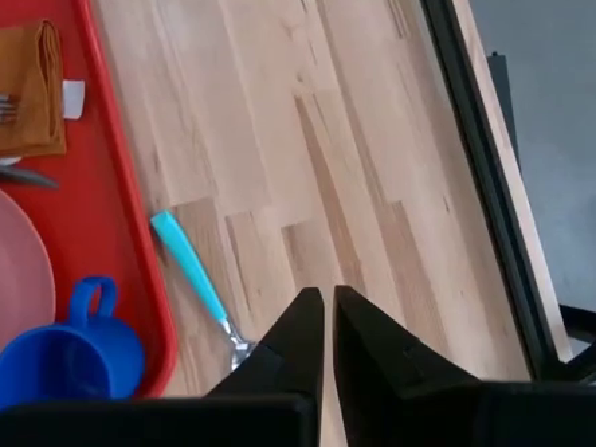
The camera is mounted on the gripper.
Quick one: depth of point (517, 266), in cm? Tell me briefly. 40.0 cm or so.
How far apart, point to point, are point (545, 183) and point (517, 266), in cm? Answer in a sentence. That's roughly 105.3 cm.
Depth to point (545, 183), please. Give it in cm. Tell me briefly. 130.0 cm from the camera.
distance camera point (43, 156)
Give it in cm. Tell me briefly. Somewhere near 38.8 cm.
Find the real distance, not the image one, between point (66, 261) and point (255, 321). Give it in cm. Tell me briefly. ~17.9 cm
I want to know how far point (246, 31) is from point (467, 220). Give it in cm. Answer in a sentence. My estimate is 27.0 cm.
Would point (255, 321) be more than 60 cm from the camera in this shot? no
